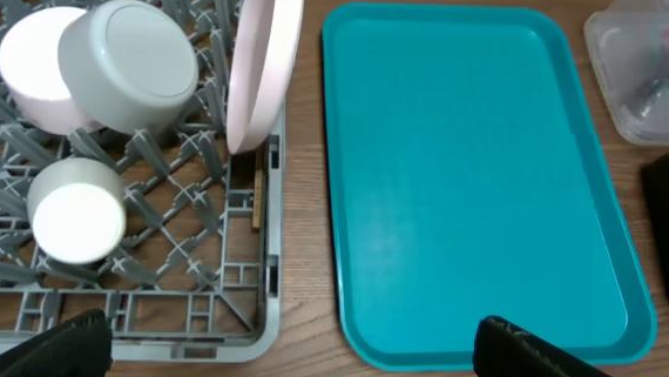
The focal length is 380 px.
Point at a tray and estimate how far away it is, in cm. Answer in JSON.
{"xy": [479, 226], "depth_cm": 39.3}
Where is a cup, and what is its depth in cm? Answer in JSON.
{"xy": [75, 195], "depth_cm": 25.3}
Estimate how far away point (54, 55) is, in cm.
31.4
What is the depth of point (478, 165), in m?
0.416
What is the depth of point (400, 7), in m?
0.465
